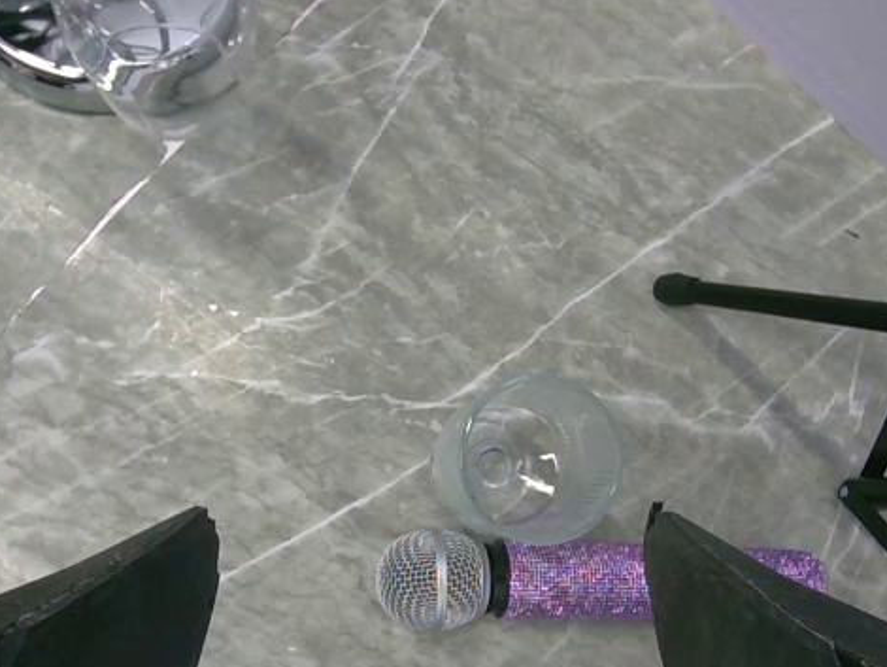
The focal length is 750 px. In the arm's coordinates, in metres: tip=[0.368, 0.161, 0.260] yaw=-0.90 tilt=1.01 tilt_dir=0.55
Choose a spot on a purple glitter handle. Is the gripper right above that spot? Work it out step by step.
Purple glitter handle: at (574, 581)
Where the gripper would land: (361, 526)
Error right in the picture ≈ 0.103 m
Error up in the picture ≈ -0.027 m
Picture right, in the arm's axes = (cos(yaw), sin(yaw)) = (cos(-0.90), sin(-0.90)) = (0.622, -0.783)
Picture up, in the arm's axes = (-sin(yaw), cos(yaw)) = (0.783, 0.622)
Move = error right · picture right + error up · picture up = 0.103 · (0.622, -0.783) + (-0.027) · (0.783, 0.622) = (0.043, -0.097) m
Goal = tip + move = (0.368, 0.161) + (0.043, -0.097) = (0.411, 0.064) m
Length of the move = √(0.043² + (-0.097)²) = 0.106 m
Lined up (within 0.02 m)? 0.106 ≥ 0.02, so no
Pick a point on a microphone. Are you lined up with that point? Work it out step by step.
Microphone: at (444, 579)
Where the gripper would land: (361, 526)
Error right in the picture ≈ 0.036 m
Error up in the picture ≈ -0.024 m
Picture right, in the arm's axes = (cos(yaw), sin(yaw)) = (cos(-0.90), sin(-0.90)) = (0.622, -0.783)
Picture up, in the arm's axes = (-sin(yaw), cos(yaw)) = (0.783, 0.622)
Move = error right · picture right + error up · picture up = 0.036 · (0.622, -0.783) + (-0.024) · (0.783, 0.622) = (0.004, -0.043) m
Goal = tip + move = (0.368, 0.161) + (0.004, -0.043) = (0.372, 0.118) m
Length of the move = √(0.004² + (-0.043)²) = 0.043 m
Lined up (within 0.02 m)? 0.043 ≥ 0.02, so no
